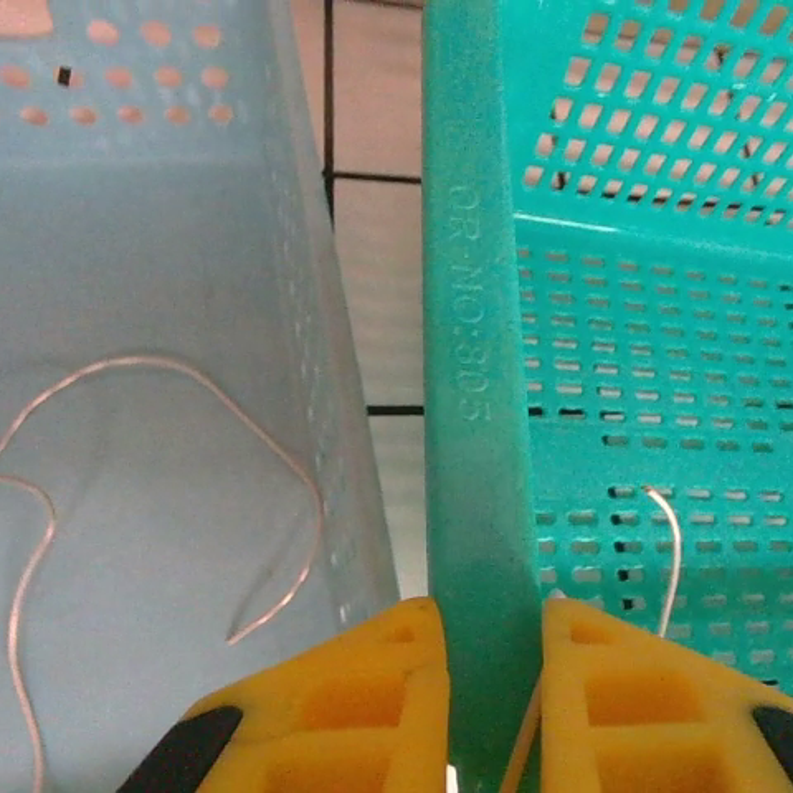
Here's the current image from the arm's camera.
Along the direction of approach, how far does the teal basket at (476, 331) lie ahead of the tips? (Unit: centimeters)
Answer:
3.5 cm.
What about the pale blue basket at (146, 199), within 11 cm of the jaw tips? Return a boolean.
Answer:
False
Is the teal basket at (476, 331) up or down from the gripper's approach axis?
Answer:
Up.
